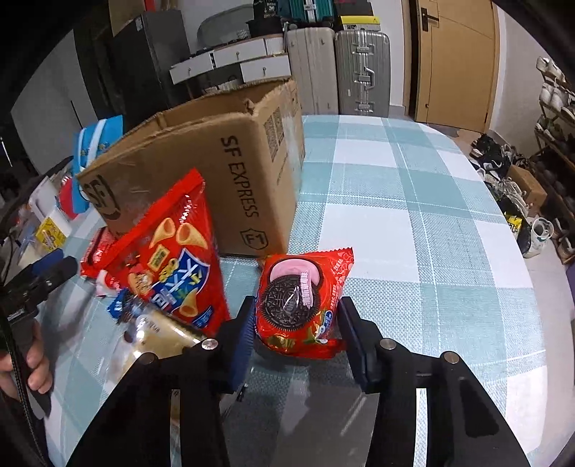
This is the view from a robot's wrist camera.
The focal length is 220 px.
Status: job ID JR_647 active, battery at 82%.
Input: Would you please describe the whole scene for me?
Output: A table with a pale checked cloth holds a large open carton and several shiny packets, with black gripper fingers reaching in from the bottom edge. Part of a person's hand and another black gripper can be seen on the left. Behind the table are suitcases and a wooden door, with shoes on the floor and on a rack to the right.
Input: Now determine: the spot at (320,73) or the point at (300,304), which is farther from the camera?
Output: spot at (320,73)
Input: For the spot at (454,197) and the box at (201,161), how much farther from the camera is the first (centimeters)?
Output: 9.4
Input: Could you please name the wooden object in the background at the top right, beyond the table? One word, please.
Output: Door
Input: Does the spot at (272,358) lie beyond 6 cm of the camera? Yes or no?
Output: yes
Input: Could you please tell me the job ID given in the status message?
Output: The job ID is JR_647.
Input: Distance from the spot at (272,358) to the point at (300,304) (centimeters)?
Output: 5.1
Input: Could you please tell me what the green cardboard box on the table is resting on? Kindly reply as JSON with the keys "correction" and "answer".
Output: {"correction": "The cardboard box on the table is brown, not green.", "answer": "It is resting on a checked tablecloth."}
